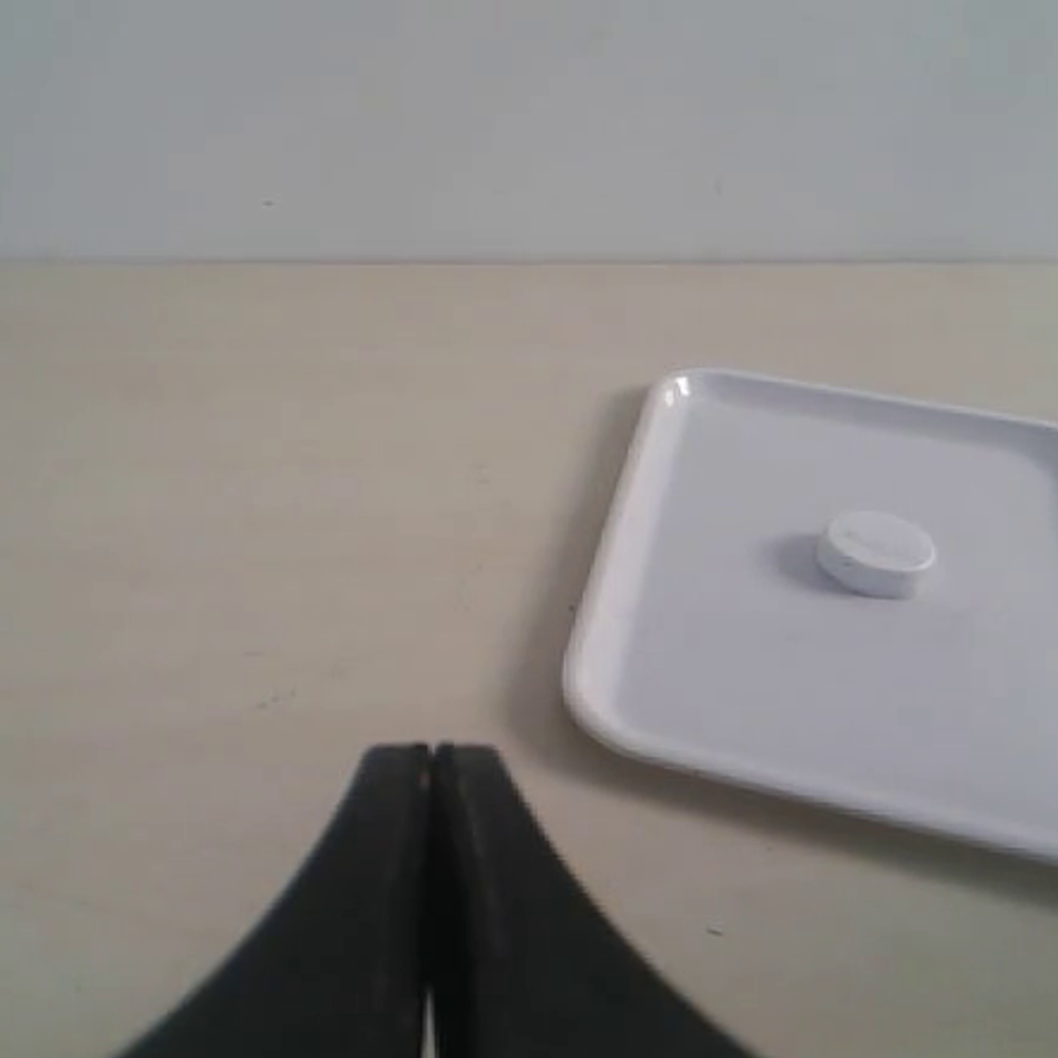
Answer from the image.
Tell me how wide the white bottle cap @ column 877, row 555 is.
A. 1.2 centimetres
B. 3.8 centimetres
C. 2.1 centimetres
B. 3.8 centimetres
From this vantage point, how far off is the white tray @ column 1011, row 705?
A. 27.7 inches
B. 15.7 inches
B. 15.7 inches
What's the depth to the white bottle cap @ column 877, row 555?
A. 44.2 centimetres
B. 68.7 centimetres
A. 44.2 centimetres
